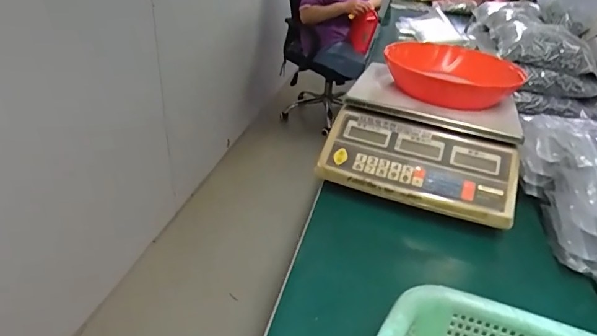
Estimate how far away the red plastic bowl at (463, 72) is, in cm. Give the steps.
Opposite edges: (383, 57), (527, 80)
Actual span ≈ 23.4 cm
Span in pixels = √((527 - 383)² + (80 - 57)²) = 146 px
Focal length ≈ 410 px
Depth = focal length · actual span / span in pixels = 410 · 23.4 / 146 = 65.7 cm
